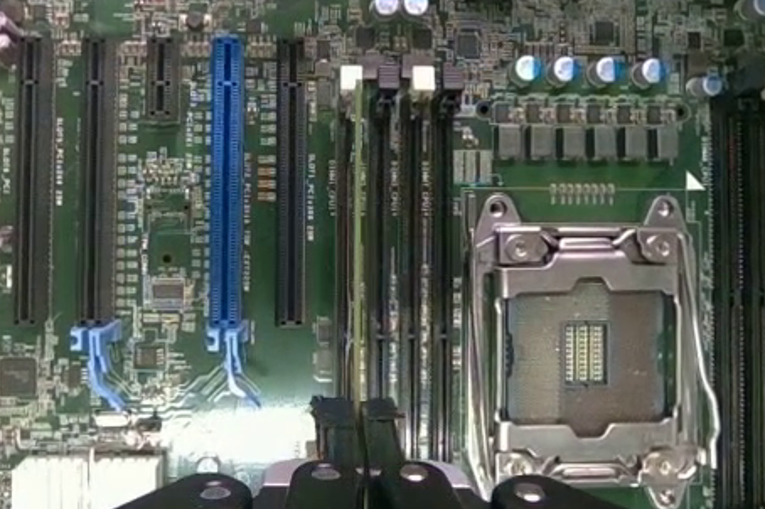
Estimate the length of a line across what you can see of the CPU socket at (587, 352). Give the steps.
True size ≈ 7.9 cm
Opposite edges: (465, 351), (701, 353)
Apparent size = √((701 − 465)² + (353 − 351)²) = 236 px
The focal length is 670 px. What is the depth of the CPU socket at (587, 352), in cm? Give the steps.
Depth = focal length × true size / apparent size = 670 × 7.9 / 236 = 22.4 cm
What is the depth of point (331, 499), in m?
0.092
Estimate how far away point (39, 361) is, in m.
0.212
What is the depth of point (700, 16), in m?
0.222
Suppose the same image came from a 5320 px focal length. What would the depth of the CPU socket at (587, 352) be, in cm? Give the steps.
Depth = focal length × true size / apparent size = 5320 × 7.9 / 236 = 178.1 cm
